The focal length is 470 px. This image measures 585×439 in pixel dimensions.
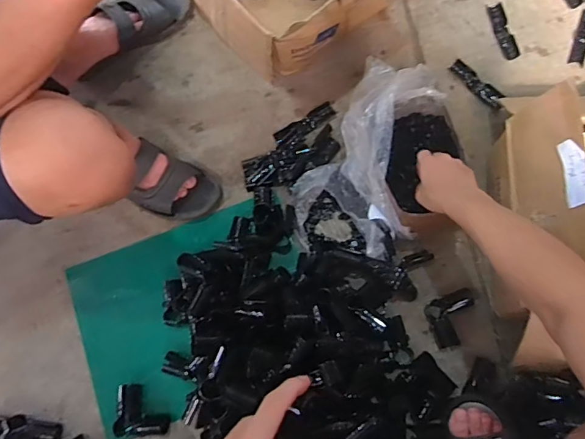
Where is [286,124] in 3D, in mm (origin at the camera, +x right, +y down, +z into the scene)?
(-11, -186, 923)

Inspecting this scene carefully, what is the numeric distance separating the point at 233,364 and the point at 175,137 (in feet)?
1.54

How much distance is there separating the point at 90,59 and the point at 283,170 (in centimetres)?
42.5

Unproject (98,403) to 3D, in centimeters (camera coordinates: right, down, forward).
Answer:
(-32.2, 30.8, 81.1)

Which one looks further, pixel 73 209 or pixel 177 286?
pixel 177 286

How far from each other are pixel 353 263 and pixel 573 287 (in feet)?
1.34

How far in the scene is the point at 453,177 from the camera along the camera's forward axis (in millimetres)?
642

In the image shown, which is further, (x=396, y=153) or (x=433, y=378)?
(x=396, y=153)

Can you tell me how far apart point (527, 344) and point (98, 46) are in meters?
0.92

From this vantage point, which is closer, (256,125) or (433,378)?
(433,378)

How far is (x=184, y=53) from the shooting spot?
0.98m

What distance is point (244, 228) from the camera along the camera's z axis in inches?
33.62

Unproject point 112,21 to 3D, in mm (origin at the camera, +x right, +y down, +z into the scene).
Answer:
(-342, -379, 928)

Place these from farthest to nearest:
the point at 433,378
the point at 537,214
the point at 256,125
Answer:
1. the point at 256,125
2. the point at 433,378
3. the point at 537,214

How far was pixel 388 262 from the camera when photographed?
790 mm

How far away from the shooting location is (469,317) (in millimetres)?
787

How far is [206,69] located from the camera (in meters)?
0.98

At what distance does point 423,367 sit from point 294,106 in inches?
21.41

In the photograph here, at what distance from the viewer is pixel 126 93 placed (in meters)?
0.98

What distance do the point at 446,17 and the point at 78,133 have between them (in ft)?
2.55

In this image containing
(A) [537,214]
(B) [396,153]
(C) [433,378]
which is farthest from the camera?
(B) [396,153]

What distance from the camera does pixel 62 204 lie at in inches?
19.51

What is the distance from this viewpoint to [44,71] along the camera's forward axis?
19.77 inches
